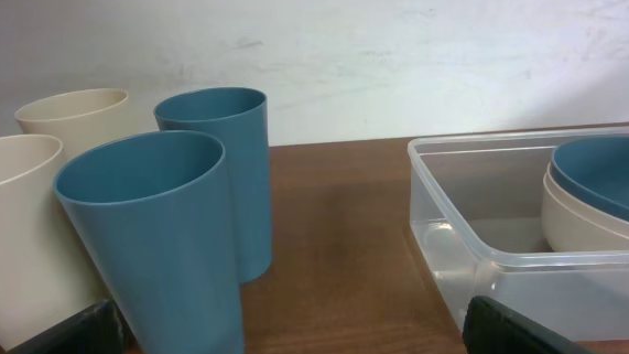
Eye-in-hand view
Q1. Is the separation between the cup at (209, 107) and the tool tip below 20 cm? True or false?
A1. false

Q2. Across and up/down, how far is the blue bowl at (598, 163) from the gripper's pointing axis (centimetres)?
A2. 30.7 cm to the right, 6.2 cm down

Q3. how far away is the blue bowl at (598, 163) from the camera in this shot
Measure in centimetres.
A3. roughly 36.1 cm

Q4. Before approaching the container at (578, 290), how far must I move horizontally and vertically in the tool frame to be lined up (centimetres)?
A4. 18.4 cm to the right, 8.8 cm down

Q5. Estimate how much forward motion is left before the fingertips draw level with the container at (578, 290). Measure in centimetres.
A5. roughly 10.8 cm

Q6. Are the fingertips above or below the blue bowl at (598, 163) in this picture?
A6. below

